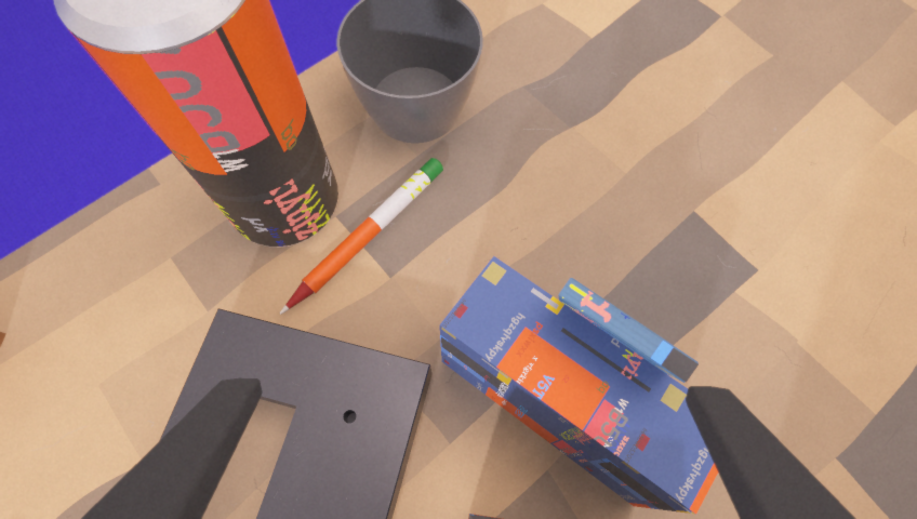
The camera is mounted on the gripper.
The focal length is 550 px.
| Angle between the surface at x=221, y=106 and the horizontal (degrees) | 90 |
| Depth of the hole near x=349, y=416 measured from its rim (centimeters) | 1.0 |
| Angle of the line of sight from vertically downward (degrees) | 22 |
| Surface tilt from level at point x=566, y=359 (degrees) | 0 |
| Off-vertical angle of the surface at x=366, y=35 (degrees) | 9 |
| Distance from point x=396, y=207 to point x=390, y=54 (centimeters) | 8.8 |
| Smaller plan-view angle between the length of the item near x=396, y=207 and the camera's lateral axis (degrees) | 49 |
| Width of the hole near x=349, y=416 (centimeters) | 0.5 |
